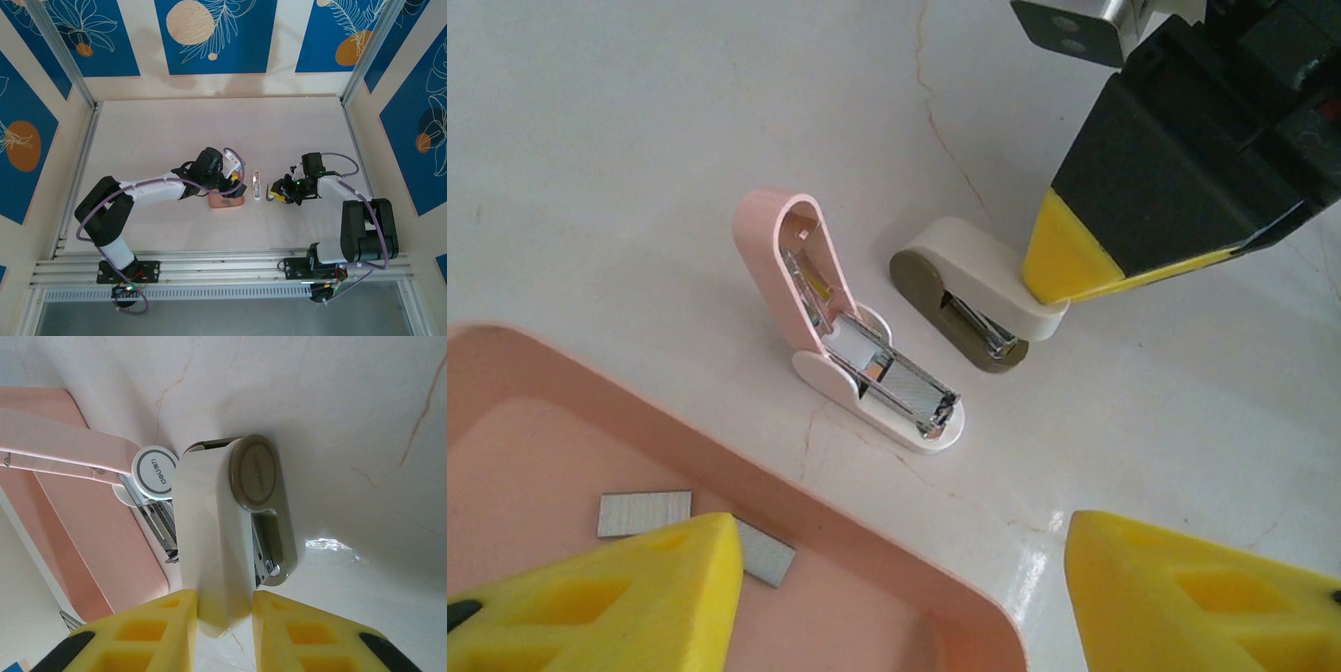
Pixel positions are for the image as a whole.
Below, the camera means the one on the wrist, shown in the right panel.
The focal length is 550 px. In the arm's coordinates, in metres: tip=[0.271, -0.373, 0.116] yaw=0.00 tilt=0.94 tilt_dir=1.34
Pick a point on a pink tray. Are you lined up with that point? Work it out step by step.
Pink tray: at (533, 447)
Spot straight below the gripper: (815, 569)
Offset right in the picture ≈ -0.090 m
Offset up in the picture ≈ 0.033 m
Picture right, in the arm's axes = (cos(yaw), sin(yaw)) = (cos(0.00), sin(0.00)) = (1.000, 0.000)
Picture up, in the arm's axes = (-sin(yaw), cos(yaw)) = (0.000, 1.000)
Move = offset right * picture right + offset up * picture up = -0.090 * (1.000, 0.000) + 0.033 * (0.000, 1.000) = (-0.090, 0.033) m
New position = tip + move = (0.271, -0.373) + (-0.090, 0.033) = (0.181, -0.340) m
Distance to move = sqrt((-0.090)^2 + 0.033^2) = 0.096 m
Lined up (within 0.02 m)? 0.096 >= 0.02, so no
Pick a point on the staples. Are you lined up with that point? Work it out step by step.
Staples: at (644, 513)
Spot straight below the gripper: (815, 569)
Offset right in the picture ≈ -0.054 m
Offset up in the picture ≈ 0.015 m
Picture right, in the arm's axes = (cos(yaw), sin(yaw)) = (cos(0.00), sin(0.00)) = (1.000, 0.000)
Picture up, in the arm's axes = (-sin(yaw), cos(yaw)) = (0.000, 1.000)
Move = offset right * picture right + offset up * picture up = -0.054 * (1.000, 0.000) + 0.015 * (0.000, 1.000) = (-0.054, 0.015) m
New position = tip + move = (0.271, -0.373) + (-0.054, 0.015) = (0.217, -0.358) m
Distance to move = sqrt((-0.054)^2 + 0.015^2) = 0.056 m
Lined up (within 0.02 m)? 0.056 >= 0.02, so no
